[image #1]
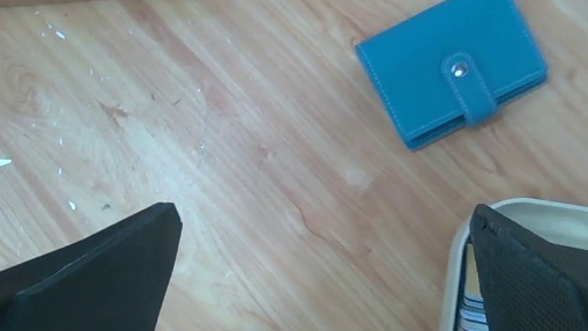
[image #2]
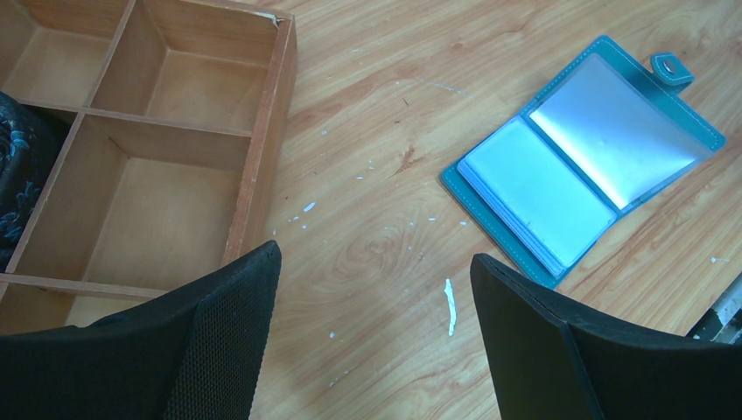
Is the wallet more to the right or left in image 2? right
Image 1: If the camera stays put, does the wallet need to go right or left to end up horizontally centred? left
